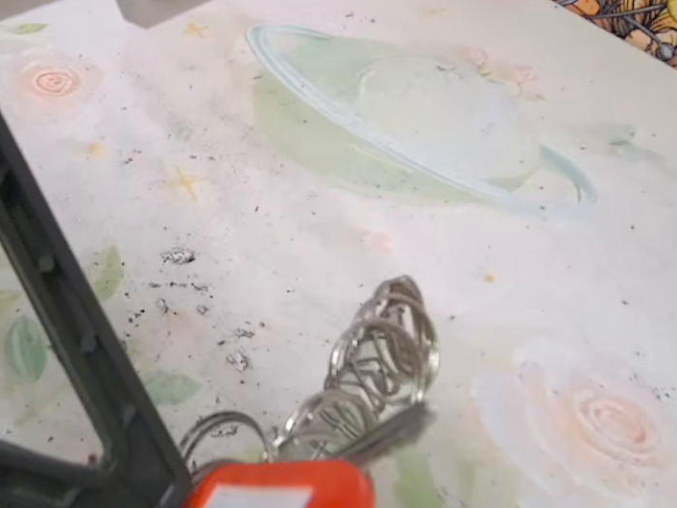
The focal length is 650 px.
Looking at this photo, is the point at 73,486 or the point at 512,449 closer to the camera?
the point at 73,486

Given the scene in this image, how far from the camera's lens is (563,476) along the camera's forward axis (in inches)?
12.25

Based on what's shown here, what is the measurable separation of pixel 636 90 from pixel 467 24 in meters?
0.14

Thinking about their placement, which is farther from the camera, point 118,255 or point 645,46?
point 645,46

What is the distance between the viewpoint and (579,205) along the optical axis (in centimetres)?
45.2

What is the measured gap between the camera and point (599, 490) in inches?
12.25

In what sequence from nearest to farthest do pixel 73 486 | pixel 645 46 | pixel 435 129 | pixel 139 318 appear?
pixel 73 486
pixel 139 318
pixel 435 129
pixel 645 46

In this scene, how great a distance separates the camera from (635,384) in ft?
1.18

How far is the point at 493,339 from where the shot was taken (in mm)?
356

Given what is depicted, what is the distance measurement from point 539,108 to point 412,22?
0.13 metres

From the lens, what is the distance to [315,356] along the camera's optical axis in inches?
12.55

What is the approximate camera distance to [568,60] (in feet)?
1.93

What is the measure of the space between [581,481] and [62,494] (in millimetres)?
259

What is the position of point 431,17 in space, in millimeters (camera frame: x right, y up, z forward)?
(71, 193, 604)

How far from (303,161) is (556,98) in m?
0.22

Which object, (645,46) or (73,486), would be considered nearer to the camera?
(73,486)

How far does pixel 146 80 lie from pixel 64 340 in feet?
1.26

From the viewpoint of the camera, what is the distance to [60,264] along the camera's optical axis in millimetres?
101

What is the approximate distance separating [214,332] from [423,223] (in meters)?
0.15

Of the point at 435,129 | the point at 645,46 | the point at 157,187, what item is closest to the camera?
the point at 157,187

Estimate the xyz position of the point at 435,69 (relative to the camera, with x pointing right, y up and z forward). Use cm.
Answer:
(6.6, 13.4, 54.0)

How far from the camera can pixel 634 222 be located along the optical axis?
45.1 cm

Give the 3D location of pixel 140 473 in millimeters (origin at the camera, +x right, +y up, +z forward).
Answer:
(-35, -36, 109)
